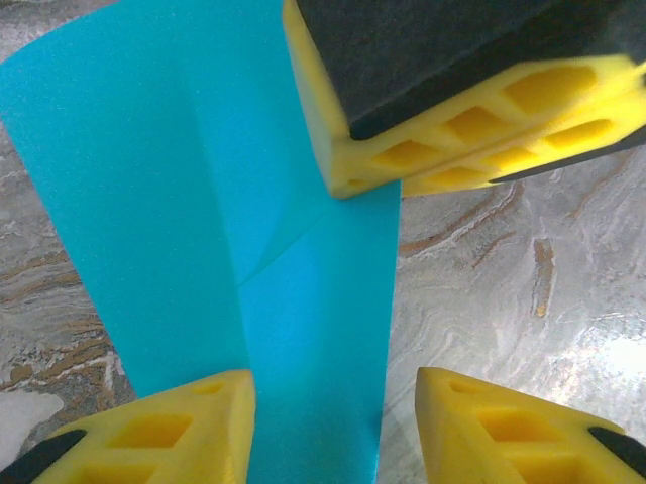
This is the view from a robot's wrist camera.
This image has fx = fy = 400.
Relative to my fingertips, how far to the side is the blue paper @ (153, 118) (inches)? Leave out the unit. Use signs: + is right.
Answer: -2.1
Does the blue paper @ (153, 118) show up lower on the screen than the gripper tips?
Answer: no
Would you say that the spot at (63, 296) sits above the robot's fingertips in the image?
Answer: yes
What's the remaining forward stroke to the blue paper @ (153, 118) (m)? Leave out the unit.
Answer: 0.054
